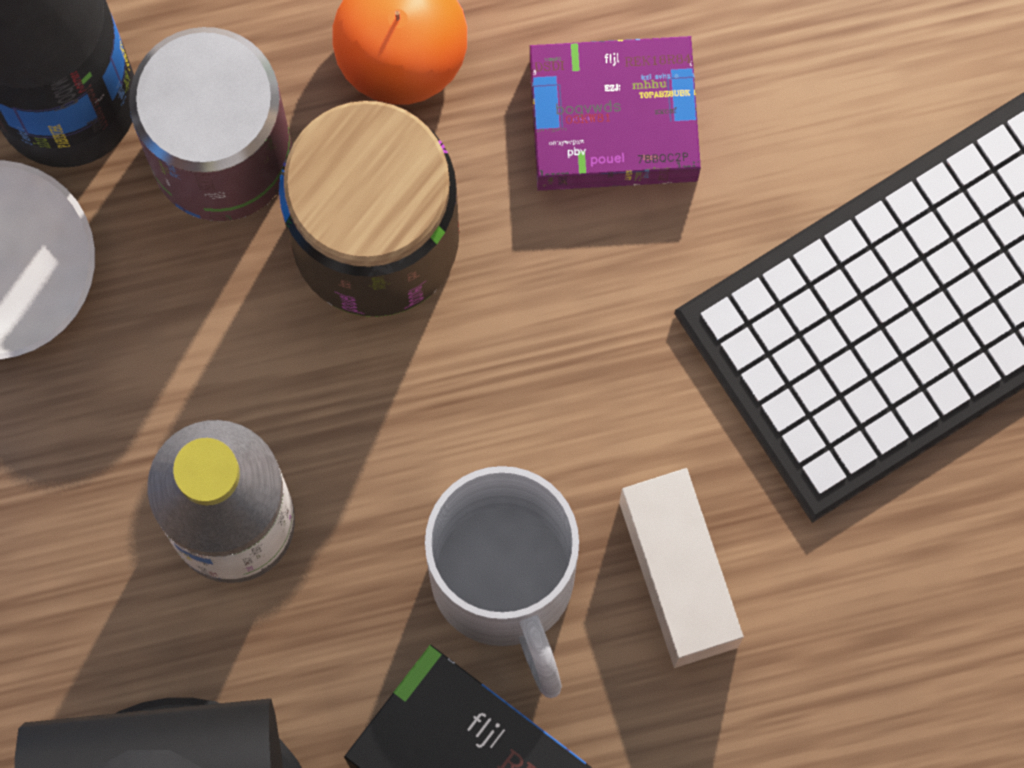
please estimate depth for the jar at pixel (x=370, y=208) About 1.7 m.
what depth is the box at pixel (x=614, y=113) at About 1.8 m.
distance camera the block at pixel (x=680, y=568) About 1.7 m.
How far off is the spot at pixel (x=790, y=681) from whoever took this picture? About 1.7 m.
